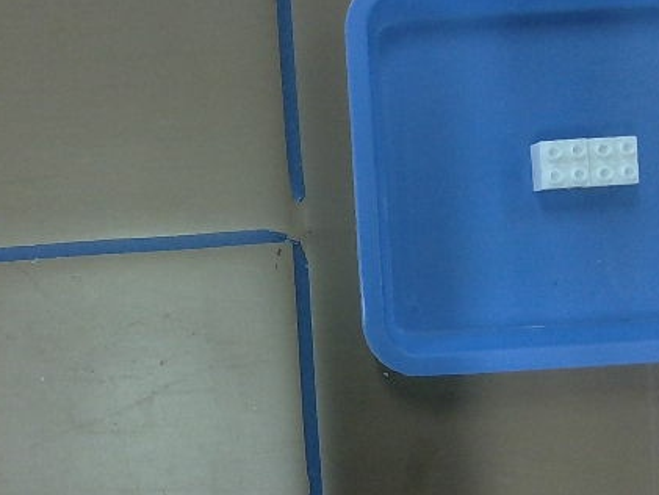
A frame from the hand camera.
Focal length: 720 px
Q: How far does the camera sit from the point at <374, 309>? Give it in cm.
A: 47.7 cm
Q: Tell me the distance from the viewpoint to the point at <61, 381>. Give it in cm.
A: 50.5 cm
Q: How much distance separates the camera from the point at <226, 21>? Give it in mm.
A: 506 mm
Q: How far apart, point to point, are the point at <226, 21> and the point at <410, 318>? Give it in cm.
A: 24.6 cm
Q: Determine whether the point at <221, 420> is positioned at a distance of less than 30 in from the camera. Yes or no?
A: yes
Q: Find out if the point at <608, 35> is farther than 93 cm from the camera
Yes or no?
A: no
